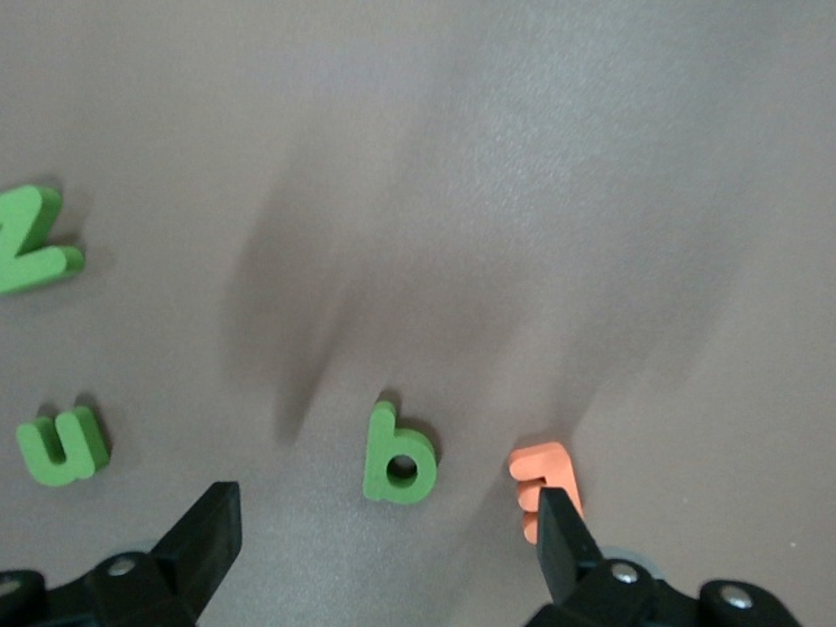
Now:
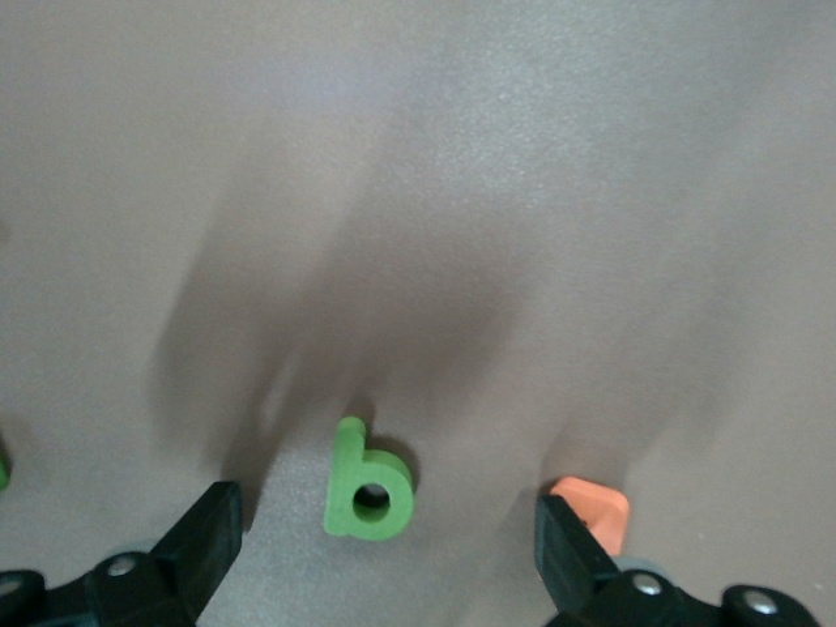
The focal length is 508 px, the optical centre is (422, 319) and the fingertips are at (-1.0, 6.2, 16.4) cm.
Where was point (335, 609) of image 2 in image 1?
[373, 568]
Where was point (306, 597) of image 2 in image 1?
[348, 557]
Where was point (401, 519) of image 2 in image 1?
[425, 486]
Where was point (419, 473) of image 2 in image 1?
[441, 448]
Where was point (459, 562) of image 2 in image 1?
[470, 527]
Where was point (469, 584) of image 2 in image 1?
[478, 548]
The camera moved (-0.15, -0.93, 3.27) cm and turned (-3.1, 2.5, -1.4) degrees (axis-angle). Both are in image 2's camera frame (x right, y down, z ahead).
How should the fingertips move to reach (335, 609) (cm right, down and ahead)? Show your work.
Match in image 1: (373, 568)
Lens distortion: small
Without the rotation = (373, 568) rotated by (3.1, -2.5, 1.4) degrees = (346, 534)
Disparity in y = 534 - 609 = -75 px
Pixels from centre = 534 - 319 = 215 px
Depth = (focal length × move down - pixels from centre × move ahead) / disparity = (508 × (-0.93) - 215 × 3.27) / (-75) = (-472.44 - 703.05) / (-75) = -1175.49 / (-75) = 15.7 cm
Right of the camera = (x - centre x) × depth / focal length = (335 - 422) × 15.7 / 508 = -2.7 cm
Down from the camera = (y - centre y) × depth / focal length = (609 - 319) × 15.7 / 508 = 9.0 cm
Offset = (right, down, depth) - fingertips = (-2.7, 9.0, 15.7) - (-1.0, 6.2, 16.4) = (-1.7, 2.8, -0.7) cm
Is that point where the fingertips would close? no
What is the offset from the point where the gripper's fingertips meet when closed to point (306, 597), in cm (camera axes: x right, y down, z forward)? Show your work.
Match in image 1: (348, 557)
Lens distortion: small
Without the rotation = (348, 557) rotated by (3.1, -2.5, 1.4) degrees = (322, 524)
Disparity in y = 524 - 597 = -73 px
Pixels from centre = 524 - 319 = 205 px
Depth = (focal length × move down - pixels from centre × move ahead) / disparity = (508 × (-0.93) - 205 × 3.27) / (-73) = (-472.44 - 670.35) / (-73) = -1142.79 / (-73) = 15.7 cm
Right of the camera = (x - centre x) × depth / focal length = (306 - 422) × 15.7 / 508 = -3.6 cm
Down from the camera = (y - centre y) × depth / focal length = (597 - 319) × 15.7 / 508 = 8.6 cm
Offset = (right, down, depth) - fingertips = (-3.6, 8.6, 15.7) - (-1.0, 6.2, 16.4) = (-2.6, 2.4, -0.7) cm
Is that point where the fingertips would close? no
